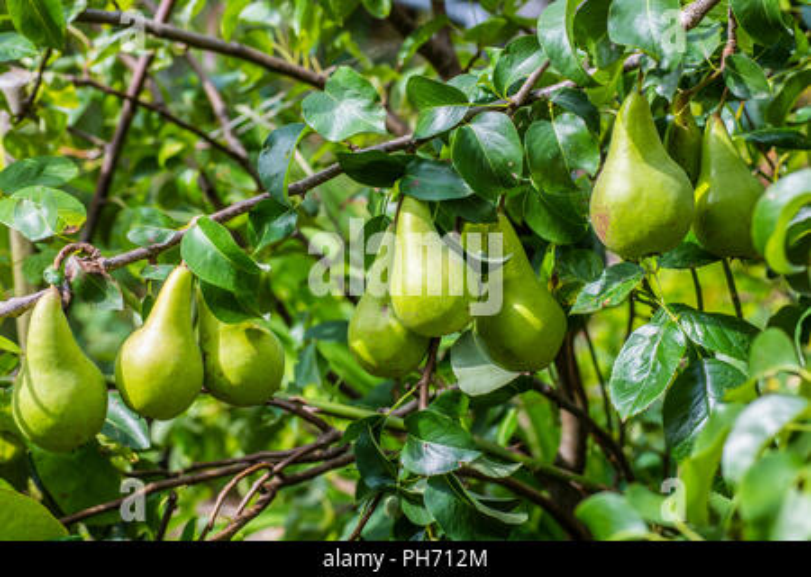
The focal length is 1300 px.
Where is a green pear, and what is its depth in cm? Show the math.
Location: (640, 188)
Edges: (633, 91), (644, 255)
Size in the image = sqrt((644 - 633)^2 + (255 - 91)^2) = 164 px
True size ≈ 10.3 cm
Depth = focal length * true size / size in the image = 1300 * 10.3 / 164 = 81.6 cm
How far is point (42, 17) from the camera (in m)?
0.997
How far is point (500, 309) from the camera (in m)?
0.872
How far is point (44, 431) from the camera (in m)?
0.859
